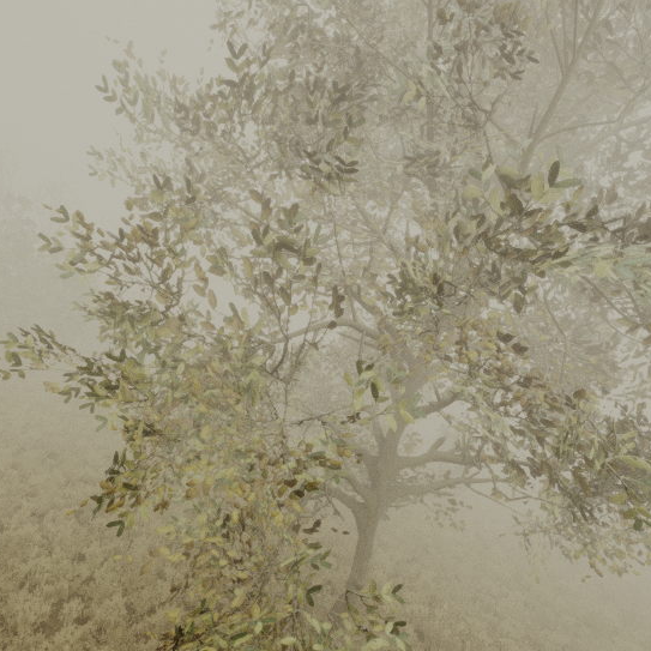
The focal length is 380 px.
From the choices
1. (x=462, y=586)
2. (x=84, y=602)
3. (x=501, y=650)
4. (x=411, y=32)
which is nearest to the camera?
(x=411, y=32)

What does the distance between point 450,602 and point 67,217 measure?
13.4m

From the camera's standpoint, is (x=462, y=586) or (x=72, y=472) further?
(x=462, y=586)

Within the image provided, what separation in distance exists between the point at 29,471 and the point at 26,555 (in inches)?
142

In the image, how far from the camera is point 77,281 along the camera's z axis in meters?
22.2

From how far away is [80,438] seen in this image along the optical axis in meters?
13.0

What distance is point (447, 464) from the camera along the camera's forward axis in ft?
68.8

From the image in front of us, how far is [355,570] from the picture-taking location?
8.52m

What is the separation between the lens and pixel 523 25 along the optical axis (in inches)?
151

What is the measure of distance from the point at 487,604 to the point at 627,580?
36.3 feet

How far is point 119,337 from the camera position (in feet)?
17.4

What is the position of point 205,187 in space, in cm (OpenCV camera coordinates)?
(-223, -253, 713)

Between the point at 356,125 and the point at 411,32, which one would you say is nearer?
the point at 356,125

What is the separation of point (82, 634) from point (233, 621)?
4.65 m

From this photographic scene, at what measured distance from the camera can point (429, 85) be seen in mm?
4269

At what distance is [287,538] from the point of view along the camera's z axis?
5533 millimetres

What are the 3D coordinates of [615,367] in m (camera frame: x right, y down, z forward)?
(6.02, 0.90, 8.23)

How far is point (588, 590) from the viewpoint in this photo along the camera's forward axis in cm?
1468

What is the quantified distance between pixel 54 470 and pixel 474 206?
12424 mm

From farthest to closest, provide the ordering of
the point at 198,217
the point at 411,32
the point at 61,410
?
the point at 61,410 > the point at 411,32 > the point at 198,217

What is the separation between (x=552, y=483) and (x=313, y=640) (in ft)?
13.8

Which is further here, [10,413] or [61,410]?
[61,410]

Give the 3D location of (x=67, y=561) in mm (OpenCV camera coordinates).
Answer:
(-5607, 5139, 7845)
